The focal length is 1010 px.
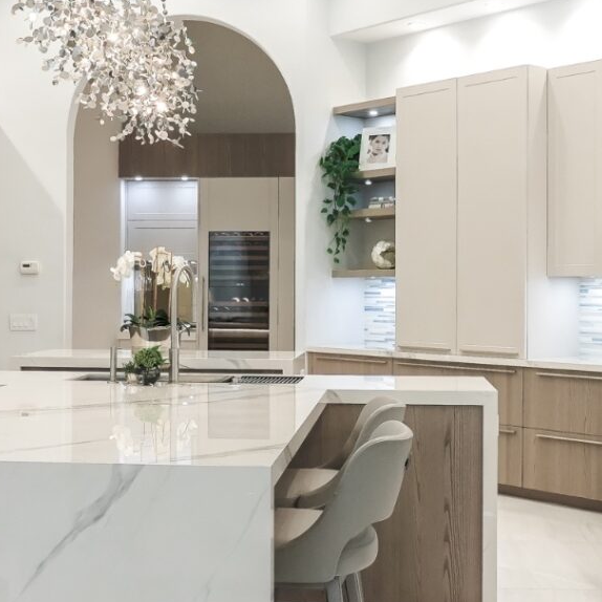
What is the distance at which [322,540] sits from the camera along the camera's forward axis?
2.27 metres

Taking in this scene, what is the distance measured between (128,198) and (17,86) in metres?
2.82

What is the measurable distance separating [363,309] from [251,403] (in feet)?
14.1

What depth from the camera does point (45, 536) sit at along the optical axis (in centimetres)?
202

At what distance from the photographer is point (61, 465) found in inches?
78.9

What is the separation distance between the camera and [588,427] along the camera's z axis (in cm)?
550

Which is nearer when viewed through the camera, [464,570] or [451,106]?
[464,570]

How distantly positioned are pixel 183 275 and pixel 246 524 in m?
2.03

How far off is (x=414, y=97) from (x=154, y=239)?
3.84 meters

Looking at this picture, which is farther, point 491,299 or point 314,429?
point 491,299

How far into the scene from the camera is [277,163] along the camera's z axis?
951 cm

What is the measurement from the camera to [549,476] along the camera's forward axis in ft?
18.7

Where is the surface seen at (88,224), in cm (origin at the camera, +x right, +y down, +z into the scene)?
(-201, -72, 940)

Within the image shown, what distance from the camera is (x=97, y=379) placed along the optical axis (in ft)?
13.1

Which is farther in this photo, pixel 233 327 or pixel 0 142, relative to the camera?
pixel 233 327

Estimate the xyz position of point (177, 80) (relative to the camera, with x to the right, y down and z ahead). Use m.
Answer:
(-0.53, -0.96, 4.32)

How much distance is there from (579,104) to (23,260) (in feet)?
12.3

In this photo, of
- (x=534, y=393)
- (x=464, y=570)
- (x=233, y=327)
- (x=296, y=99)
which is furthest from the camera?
(x=233, y=327)

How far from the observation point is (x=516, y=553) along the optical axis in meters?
4.64

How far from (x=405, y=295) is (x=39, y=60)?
298cm

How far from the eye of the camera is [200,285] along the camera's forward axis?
29.0ft

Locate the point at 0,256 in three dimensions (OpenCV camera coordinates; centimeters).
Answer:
(-210, -31, 690)

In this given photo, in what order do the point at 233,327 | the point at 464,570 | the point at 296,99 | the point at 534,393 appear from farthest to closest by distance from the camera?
the point at 233,327 > the point at 296,99 > the point at 534,393 > the point at 464,570
